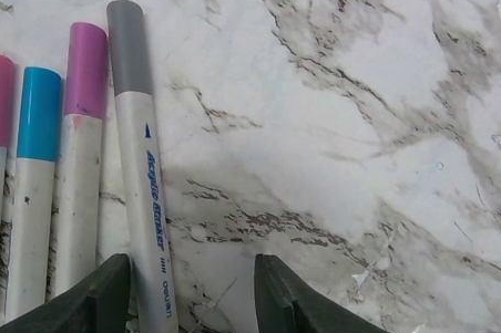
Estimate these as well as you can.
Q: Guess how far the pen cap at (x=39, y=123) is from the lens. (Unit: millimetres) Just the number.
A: 142
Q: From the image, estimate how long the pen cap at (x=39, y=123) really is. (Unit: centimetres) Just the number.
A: 3.0
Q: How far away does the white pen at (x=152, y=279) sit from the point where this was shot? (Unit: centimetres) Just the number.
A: 14.7
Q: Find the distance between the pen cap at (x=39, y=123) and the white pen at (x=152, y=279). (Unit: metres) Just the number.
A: 0.063
